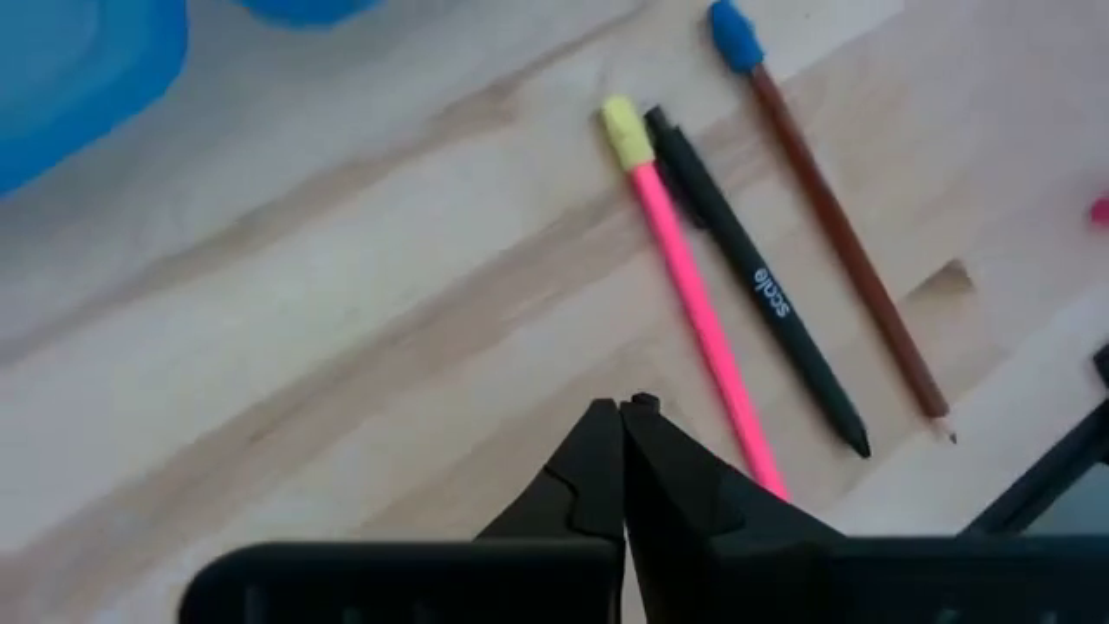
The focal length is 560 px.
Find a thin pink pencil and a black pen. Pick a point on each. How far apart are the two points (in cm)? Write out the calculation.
Thin pink pencil: at (626, 129), depth ≈ 17.5 cm
Black pen: at (687, 175), depth ≈ 17.5 cm
Gap across the image ≈ 2.4 cm
Depth gap = 17.5 - 17.5 = 0.0 cm
Straight-line distance = √(gap across the image² + depth gap²) = √(2.4² + 0.0²) = 2.4 cm
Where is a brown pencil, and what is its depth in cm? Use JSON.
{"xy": [733, 35], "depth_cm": 17.8}
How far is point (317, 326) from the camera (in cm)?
15.9
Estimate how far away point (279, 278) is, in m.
0.157
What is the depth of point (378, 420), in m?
0.162
